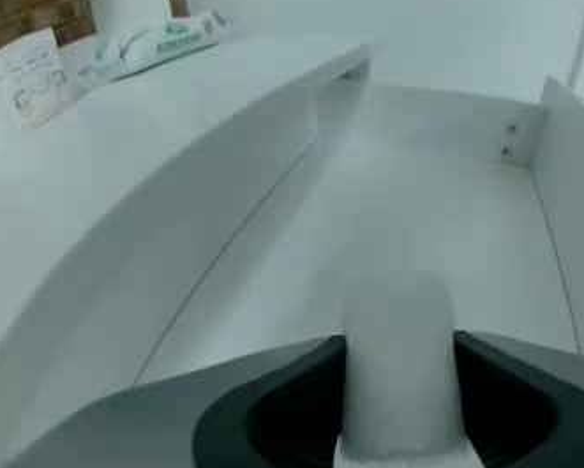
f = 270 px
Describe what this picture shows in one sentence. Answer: A gripper with dark-tipped fingers holds a pale, blurry object over an empty white drawer, with a couple of packets lying on the white surface above.
What is the depth value of the drawer floor at 404,226? (Unit: metres) A rough figure will do. Leave out the unit. Answer: 0.20
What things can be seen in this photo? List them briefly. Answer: Open white drawer, gripper fingers, white block-like object, two packets, white surface
What's the distance from my viewpoint to the spot at 443,150? (Unit: metres) A rough figure will do. Leave out the unit. Answer: 0.26
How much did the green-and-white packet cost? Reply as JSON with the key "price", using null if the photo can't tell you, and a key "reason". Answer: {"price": null, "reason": "The photo doesn't show what the packet cost."}
Nearer to camera: the spot at 260,11, or the spot at 415,136? Answer: spot at 415,136
